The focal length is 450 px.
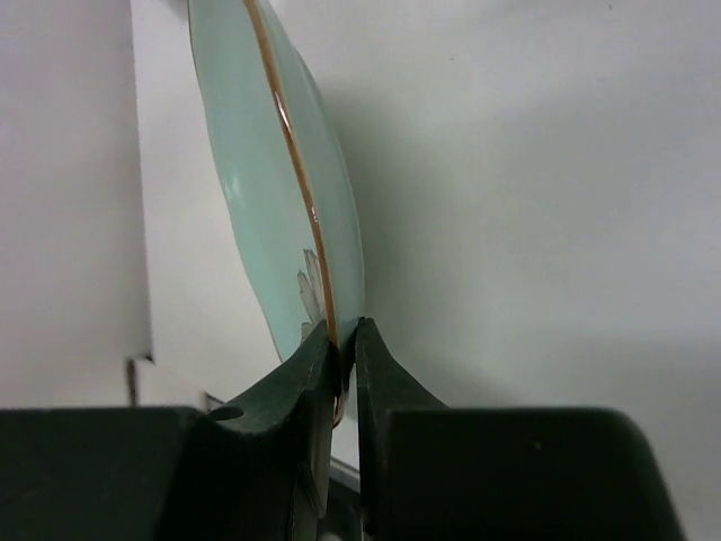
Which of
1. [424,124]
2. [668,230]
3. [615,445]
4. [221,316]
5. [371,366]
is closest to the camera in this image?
[615,445]

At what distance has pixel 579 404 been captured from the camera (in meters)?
0.142

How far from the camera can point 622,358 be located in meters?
0.132

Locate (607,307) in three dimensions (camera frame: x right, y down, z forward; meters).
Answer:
(0.074, 0.010, 0.134)

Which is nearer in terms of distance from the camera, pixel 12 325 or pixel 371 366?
pixel 371 366

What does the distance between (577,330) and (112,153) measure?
20.35 inches

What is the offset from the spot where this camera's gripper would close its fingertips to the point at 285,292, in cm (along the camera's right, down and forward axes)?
(-2.8, -1.1, 4.4)

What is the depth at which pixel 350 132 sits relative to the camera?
8.61 inches

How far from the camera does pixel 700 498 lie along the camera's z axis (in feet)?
0.392

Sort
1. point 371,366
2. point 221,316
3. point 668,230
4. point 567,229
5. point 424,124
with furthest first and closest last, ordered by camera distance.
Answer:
point 221,316 → point 424,124 → point 567,229 → point 668,230 → point 371,366

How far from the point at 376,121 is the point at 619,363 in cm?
14.0

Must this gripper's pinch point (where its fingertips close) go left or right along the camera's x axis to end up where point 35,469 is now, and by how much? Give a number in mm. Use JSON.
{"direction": "left", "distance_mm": 18}

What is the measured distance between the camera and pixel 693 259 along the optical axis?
0.385 feet

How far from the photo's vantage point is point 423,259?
0.189 metres

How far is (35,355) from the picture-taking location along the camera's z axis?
457 millimetres

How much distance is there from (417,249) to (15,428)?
0.546 ft

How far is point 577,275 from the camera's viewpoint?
5.54 inches

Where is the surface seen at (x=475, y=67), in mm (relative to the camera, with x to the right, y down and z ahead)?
(42, -76, 164)

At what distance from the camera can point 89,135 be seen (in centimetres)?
47.8

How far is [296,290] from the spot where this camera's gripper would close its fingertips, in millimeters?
44

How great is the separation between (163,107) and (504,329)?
396 millimetres

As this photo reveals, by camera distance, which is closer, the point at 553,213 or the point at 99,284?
the point at 553,213

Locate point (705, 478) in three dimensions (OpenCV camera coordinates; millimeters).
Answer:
(92, 55, 118)

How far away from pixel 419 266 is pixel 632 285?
0.082 m

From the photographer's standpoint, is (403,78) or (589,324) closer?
(589,324)

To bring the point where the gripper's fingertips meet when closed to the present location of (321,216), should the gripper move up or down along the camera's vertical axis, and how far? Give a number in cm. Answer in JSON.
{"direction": "up", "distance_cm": 3.5}

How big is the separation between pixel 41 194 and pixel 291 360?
0.478 m
